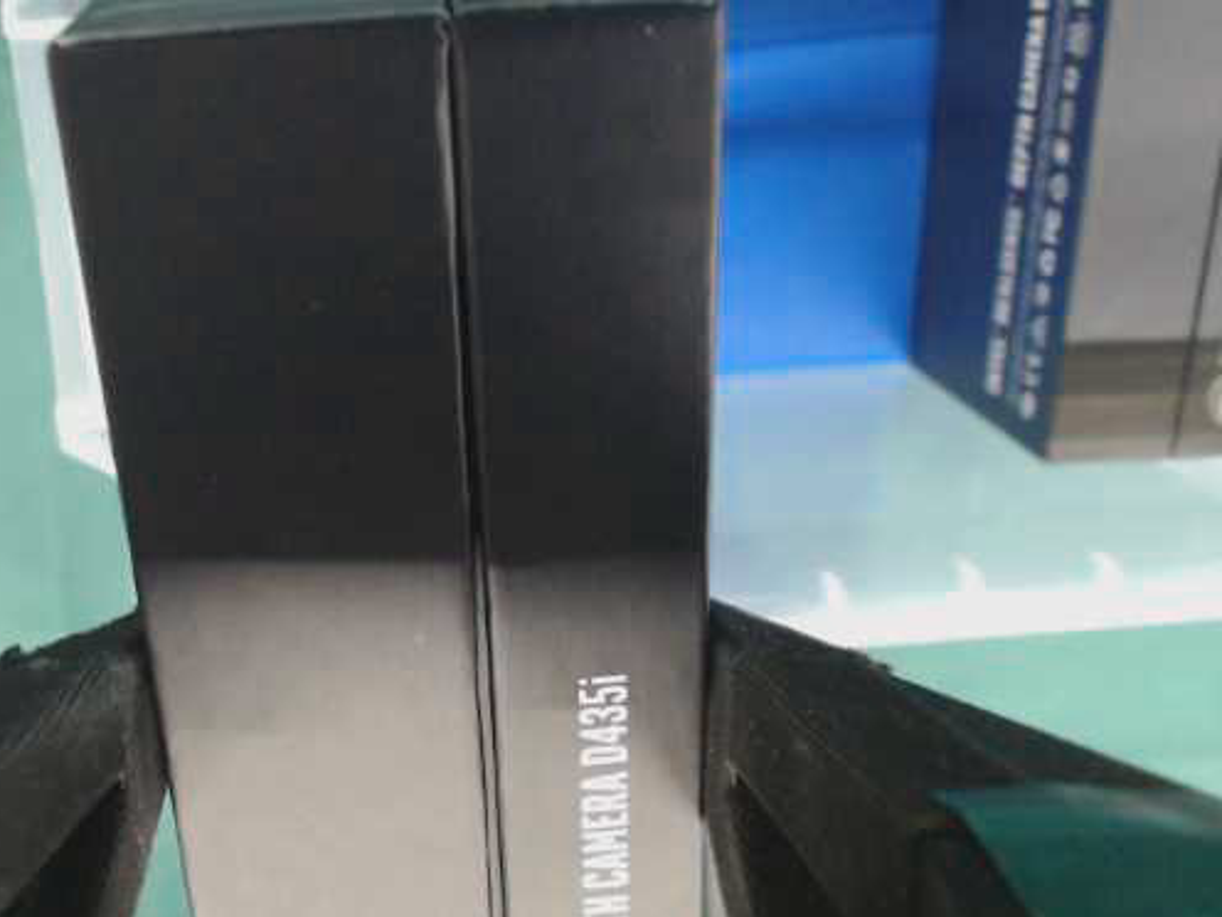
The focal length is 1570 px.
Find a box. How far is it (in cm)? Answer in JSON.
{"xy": [590, 99], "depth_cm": 12.3}
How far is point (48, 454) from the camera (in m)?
0.464
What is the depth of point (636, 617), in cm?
14.5
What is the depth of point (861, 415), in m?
0.424
